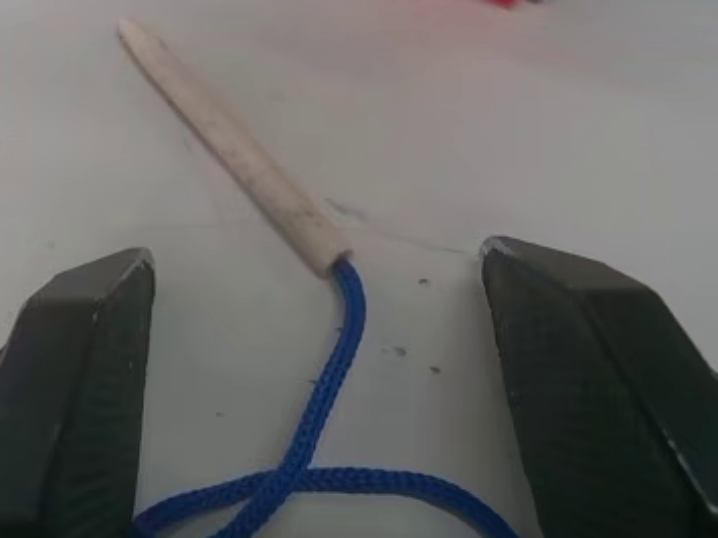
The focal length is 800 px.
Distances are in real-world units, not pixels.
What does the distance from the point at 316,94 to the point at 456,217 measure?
0.029 metres

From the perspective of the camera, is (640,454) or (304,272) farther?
(304,272)

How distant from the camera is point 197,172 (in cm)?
11.3

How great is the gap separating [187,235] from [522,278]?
0.046m

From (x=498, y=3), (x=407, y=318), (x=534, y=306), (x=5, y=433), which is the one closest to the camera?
(x=5, y=433)

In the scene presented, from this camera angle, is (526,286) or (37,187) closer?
(526,286)

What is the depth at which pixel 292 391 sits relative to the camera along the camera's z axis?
101 millimetres

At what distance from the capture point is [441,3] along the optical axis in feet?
0.443

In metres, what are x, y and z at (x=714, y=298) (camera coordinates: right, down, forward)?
(0.047, 0.004, 0.115)

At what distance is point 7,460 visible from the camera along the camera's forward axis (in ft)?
0.194

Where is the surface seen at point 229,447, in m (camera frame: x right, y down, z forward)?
(-0.016, 0.021, 0.096)

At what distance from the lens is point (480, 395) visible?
0.103 metres

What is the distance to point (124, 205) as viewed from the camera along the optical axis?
0.109m

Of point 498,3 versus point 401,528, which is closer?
point 401,528

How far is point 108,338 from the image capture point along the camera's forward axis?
0.072 meters

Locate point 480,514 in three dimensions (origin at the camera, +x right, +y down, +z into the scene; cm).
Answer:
(1.3, 2.8, 9.6)

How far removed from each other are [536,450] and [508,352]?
0.045ft

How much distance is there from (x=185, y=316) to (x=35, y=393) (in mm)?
40

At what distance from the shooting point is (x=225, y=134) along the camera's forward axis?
0.374ft

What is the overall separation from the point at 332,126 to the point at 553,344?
54 mm

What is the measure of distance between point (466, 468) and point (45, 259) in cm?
6.0

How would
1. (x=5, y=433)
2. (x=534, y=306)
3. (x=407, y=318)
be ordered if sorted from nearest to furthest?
(x=5, y=433) → (x=534, y=306) → (x=407, y=318)

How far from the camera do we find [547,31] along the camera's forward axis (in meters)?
0.135
